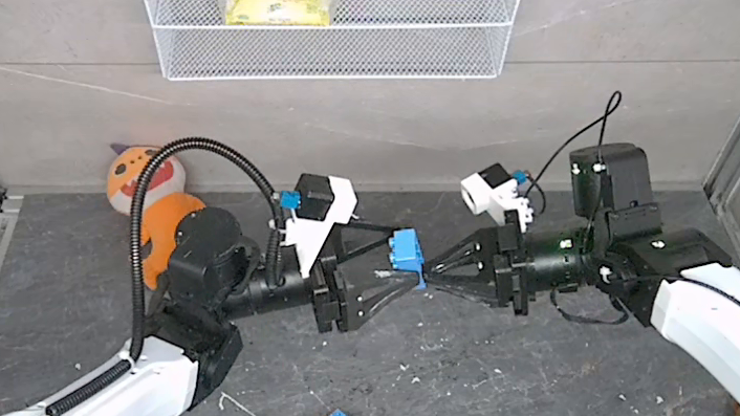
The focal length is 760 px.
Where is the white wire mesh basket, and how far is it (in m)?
(259, 11), 0.883 m
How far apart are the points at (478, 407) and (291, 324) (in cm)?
27.5
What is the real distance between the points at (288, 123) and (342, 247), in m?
0.457
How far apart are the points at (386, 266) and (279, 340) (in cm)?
37.7
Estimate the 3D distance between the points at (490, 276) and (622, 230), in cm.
12.1
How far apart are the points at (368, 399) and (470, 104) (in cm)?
47.0
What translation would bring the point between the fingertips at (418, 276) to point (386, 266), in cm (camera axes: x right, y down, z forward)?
-3.6, -1.0, -4.6
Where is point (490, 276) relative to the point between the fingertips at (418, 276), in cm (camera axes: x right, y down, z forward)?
6.0, -0.1, -4.3
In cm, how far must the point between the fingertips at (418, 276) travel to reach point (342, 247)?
8.0
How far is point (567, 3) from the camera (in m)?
1.017
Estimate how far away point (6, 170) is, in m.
1.229
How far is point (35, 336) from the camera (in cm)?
106.3
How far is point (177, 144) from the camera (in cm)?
62.3
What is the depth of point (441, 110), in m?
1.152
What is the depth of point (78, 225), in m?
1.195
